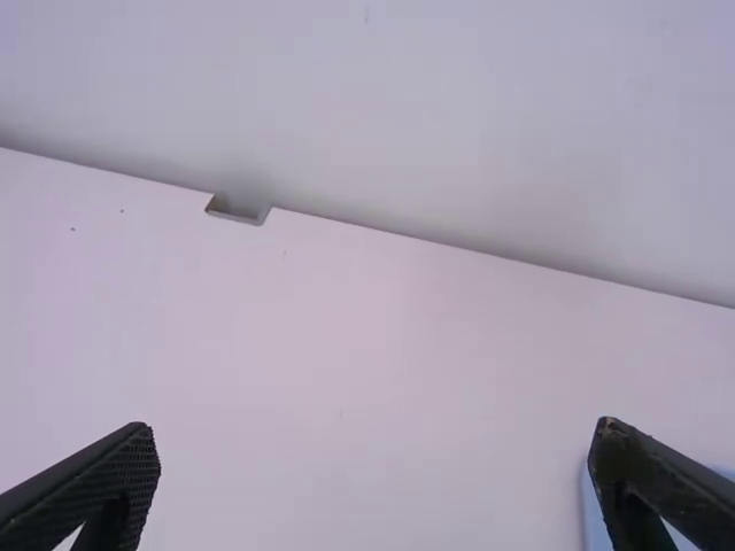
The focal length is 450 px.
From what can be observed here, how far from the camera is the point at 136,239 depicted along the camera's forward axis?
44.2 cm

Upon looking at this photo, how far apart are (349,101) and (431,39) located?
89mm

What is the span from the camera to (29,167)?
19.35 inches

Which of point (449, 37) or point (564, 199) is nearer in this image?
point (449, 37)

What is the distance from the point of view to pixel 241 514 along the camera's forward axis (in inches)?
11.85

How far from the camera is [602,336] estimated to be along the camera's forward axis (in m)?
0.417

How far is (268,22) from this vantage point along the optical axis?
14.20 inches

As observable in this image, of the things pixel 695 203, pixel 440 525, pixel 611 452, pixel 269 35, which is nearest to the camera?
pixel 611 452

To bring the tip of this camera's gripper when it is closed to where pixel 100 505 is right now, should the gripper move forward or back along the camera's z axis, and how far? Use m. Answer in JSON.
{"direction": "back", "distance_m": 0.019}

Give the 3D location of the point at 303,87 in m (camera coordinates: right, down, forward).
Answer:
(-0.058, -0.172, 0.399)

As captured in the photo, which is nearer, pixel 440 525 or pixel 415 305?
pixel 440 525

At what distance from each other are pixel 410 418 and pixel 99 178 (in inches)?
16.51

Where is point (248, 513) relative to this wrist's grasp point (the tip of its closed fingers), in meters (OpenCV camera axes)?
(-0.082, 0.122, 0.207)

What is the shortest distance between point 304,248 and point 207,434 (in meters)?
0.199

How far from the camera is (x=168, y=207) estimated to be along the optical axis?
47.3cm

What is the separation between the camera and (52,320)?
0.377 meters

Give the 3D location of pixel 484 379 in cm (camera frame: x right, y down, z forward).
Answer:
(9.7, 8.3, 38.0)

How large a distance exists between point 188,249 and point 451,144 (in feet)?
0.885

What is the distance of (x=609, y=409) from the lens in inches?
14.65

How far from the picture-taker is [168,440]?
32.7 centimetres

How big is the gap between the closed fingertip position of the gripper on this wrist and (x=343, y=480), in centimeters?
25.1

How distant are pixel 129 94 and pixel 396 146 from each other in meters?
0.273

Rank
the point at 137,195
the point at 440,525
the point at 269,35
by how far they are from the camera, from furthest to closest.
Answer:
the point at 137,195
the point at 269,35
the point at 440,525

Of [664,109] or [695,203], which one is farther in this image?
[695,203]

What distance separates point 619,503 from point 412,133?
36.9 centimetres

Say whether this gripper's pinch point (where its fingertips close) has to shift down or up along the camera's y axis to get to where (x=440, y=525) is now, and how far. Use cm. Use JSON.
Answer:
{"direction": "down", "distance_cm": 13.3}

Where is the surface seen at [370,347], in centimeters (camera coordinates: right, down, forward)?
(0.1, 5.7, 39.0)
